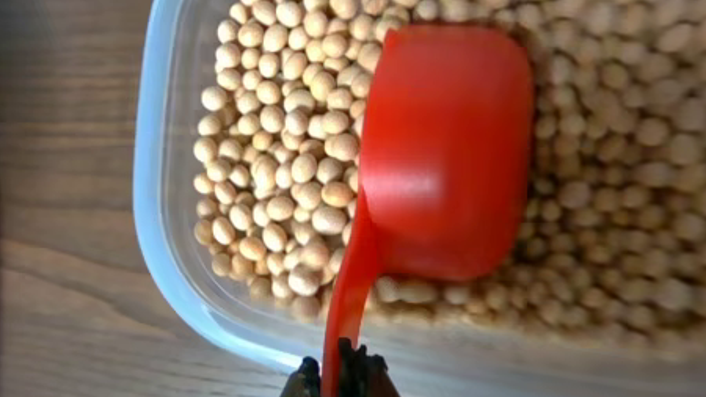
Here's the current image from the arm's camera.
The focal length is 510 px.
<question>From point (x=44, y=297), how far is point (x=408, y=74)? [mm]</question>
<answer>199</answer>
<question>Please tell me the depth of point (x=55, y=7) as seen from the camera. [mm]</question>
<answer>222</answer>
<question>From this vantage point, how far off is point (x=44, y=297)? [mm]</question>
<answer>221</answer>
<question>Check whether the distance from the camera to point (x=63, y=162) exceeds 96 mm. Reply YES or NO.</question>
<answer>YES</answer>
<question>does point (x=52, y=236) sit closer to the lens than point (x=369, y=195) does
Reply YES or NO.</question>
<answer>NO</answer>
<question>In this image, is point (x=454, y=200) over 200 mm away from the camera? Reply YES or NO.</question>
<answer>NO</answer>
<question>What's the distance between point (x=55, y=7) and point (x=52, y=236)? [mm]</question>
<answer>102</answer>
